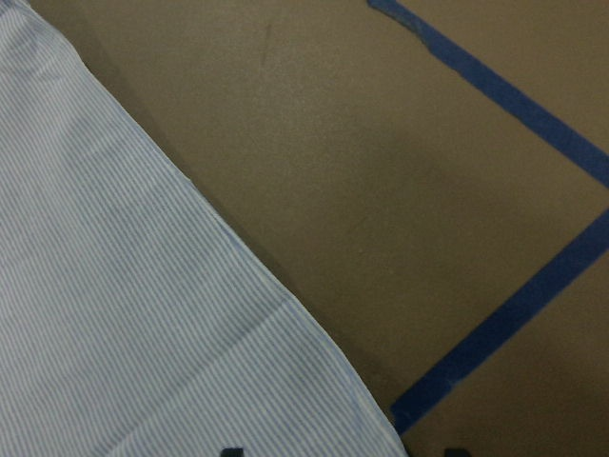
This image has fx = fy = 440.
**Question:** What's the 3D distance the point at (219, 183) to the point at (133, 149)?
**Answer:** 5.3 centimetres

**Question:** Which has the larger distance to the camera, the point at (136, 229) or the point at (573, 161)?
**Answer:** the point at (136, 229)

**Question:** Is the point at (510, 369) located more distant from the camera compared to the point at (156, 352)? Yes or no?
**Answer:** no

